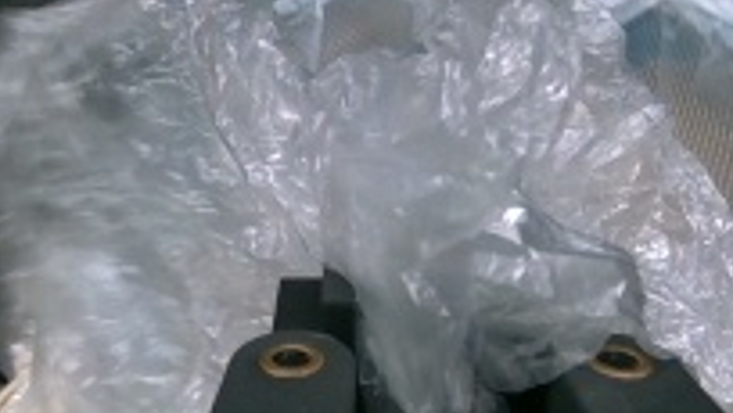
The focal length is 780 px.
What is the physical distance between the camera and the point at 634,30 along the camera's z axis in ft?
0.953

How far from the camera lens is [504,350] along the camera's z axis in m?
0.080

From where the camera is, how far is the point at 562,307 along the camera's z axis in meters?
0.080

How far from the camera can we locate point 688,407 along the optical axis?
70 millimetres

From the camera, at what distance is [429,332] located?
0.083 m

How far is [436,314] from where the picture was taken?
0.272ft

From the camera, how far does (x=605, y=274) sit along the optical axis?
8.2cm

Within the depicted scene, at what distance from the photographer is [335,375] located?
73mm

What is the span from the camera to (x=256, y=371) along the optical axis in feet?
0.239
